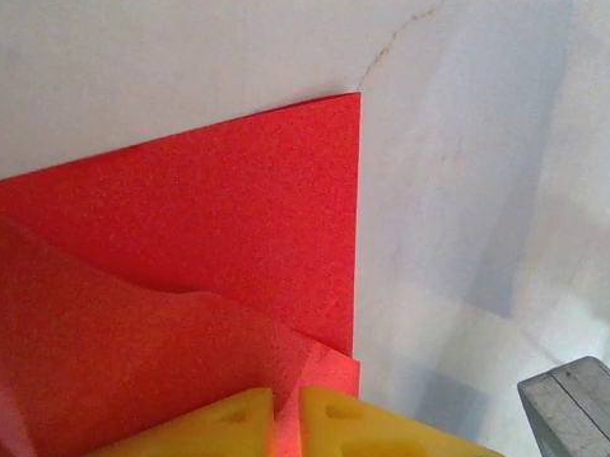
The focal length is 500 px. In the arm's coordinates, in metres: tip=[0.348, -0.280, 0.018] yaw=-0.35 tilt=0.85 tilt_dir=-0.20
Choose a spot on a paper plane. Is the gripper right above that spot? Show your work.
Paper plane: pixel (184, 239)
Going straight down, the gripper lands at: (273, 407)
Error right in the image ≈ -0.016 m
Error up in the image ≈ 0.039 m
Image right, in the arm's axes = (cos(yaw), sin(yaw)) = (cos(-0.35), sin(-0.35)) = (0.939, -0.343)
Image up, in the arm's axes = (-sin(yaw), cos(yaw)) = (0.343, 0.939)
Move = error right × image right + error up × image up = -0.016 × (0.939, -0.343) + 0.039 × (0.343, 0.939) = (-0.002, 0.042) m
Target = tip + move = (0.348, -0.280) + (-0.002, 0.042) = (0.346, -0.238) m
Distance to move = √((-0.002)² + 0.042²) = 0.042 m
Lined up (within 0.02 m)? 0.042 ≥ 0.02, so no
